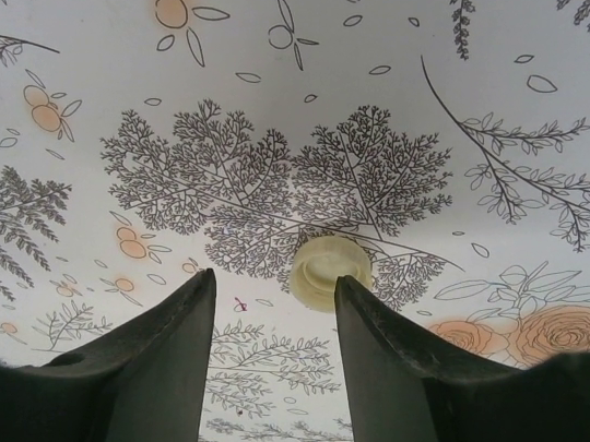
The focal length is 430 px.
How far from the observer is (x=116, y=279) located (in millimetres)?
190

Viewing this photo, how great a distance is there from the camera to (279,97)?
13.1 cm

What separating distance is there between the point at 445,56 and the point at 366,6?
25 mm

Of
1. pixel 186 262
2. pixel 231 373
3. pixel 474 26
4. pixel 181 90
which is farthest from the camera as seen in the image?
pixel 231 373

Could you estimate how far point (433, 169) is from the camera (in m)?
0.139

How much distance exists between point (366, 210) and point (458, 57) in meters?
0.056

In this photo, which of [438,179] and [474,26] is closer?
[474,26]

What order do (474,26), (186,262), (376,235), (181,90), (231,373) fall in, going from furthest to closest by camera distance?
(231,373), (186,262), (376,235), (181,90), (474,26)

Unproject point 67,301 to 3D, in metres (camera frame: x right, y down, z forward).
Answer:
(-0.111, 0.039, 0.204)

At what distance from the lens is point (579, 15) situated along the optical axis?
0.109m

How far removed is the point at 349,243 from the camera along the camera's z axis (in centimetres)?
15.9

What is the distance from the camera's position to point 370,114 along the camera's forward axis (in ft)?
0.429

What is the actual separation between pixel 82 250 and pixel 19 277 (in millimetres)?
45

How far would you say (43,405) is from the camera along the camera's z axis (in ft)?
0.150

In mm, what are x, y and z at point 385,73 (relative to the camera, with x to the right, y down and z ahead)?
(25, -42, 123)

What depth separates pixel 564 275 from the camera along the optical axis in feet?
0.515

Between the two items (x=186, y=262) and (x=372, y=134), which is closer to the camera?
(x=372, y=134)

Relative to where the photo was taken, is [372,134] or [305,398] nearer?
[372,134]

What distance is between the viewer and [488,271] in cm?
16.0

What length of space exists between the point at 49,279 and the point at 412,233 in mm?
164

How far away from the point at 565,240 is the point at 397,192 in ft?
0.197

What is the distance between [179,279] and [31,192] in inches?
2.70

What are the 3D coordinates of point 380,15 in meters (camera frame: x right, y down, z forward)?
(0.023, -0.054, 0.114)
